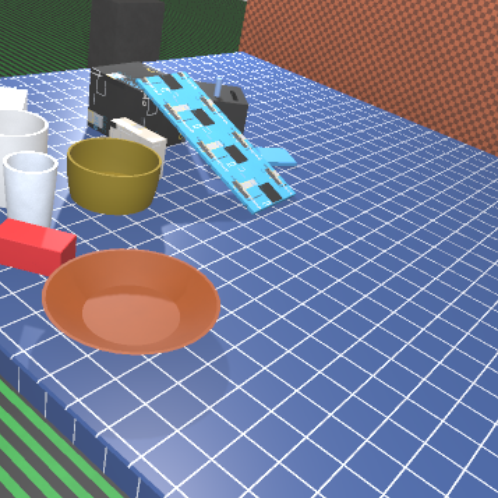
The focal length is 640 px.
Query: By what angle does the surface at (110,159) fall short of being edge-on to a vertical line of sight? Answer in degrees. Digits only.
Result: 6
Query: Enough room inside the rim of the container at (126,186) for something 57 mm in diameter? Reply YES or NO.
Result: YES
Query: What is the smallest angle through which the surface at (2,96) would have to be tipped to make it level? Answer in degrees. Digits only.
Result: 0
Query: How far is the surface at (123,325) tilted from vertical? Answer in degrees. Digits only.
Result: 90
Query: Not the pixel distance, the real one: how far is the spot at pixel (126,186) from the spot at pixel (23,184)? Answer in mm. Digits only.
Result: 115
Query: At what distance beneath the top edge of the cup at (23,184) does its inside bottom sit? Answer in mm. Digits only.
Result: 71
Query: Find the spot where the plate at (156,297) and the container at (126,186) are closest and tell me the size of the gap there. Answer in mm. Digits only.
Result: 99
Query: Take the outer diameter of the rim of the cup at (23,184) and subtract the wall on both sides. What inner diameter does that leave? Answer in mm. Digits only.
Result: 43
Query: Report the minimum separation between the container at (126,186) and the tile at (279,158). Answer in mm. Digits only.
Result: 195
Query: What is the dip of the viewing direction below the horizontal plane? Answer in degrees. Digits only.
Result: 31
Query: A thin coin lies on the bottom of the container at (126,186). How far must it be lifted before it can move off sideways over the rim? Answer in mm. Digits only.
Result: 42
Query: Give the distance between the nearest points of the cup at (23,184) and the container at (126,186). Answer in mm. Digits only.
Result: 42
